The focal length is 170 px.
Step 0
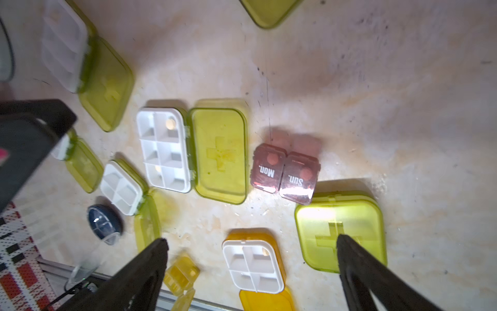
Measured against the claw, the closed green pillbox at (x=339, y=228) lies right.
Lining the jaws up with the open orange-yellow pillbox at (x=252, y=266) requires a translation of 0.3cm to the right and 11.4cm down.
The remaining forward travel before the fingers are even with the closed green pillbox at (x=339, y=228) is 4.7cm.
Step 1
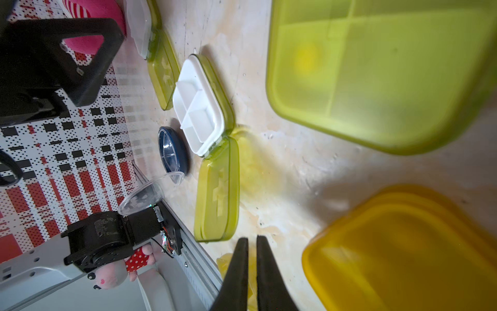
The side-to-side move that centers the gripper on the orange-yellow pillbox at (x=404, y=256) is 5.4cm to the right.
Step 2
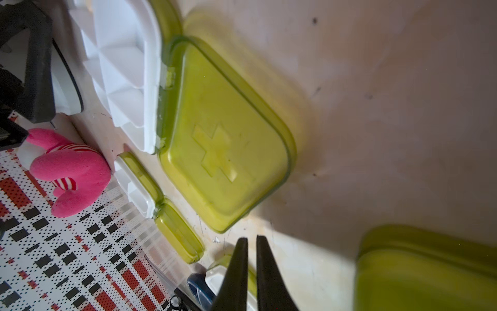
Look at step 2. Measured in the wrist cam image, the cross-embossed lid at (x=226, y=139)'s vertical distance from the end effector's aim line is 5.3cm up.
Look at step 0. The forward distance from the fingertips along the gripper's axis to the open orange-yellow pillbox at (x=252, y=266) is 6.4cm.
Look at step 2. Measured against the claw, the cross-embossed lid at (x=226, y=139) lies left.
